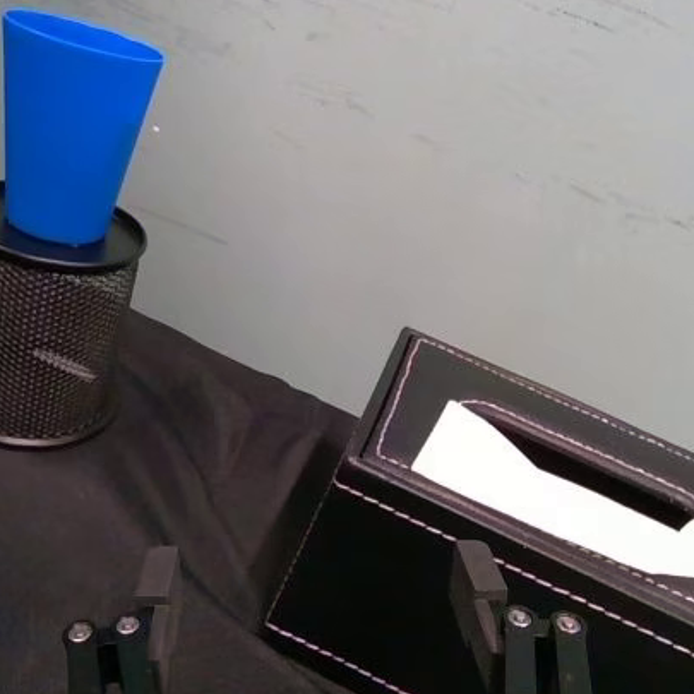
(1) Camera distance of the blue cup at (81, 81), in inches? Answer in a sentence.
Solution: The blue cup at (81, 81) appears at a camera distance of 9.8 inches.
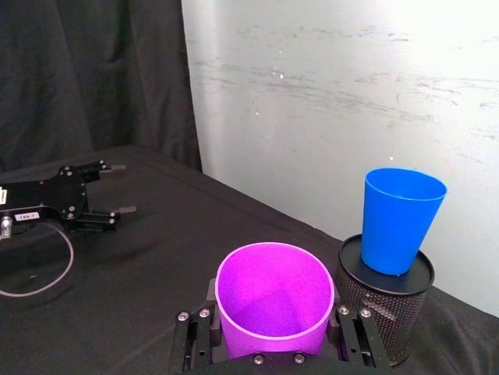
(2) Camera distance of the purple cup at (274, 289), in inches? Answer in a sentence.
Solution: The purple cup at (274, 289) appears at a camera distance of 6.4 inches.
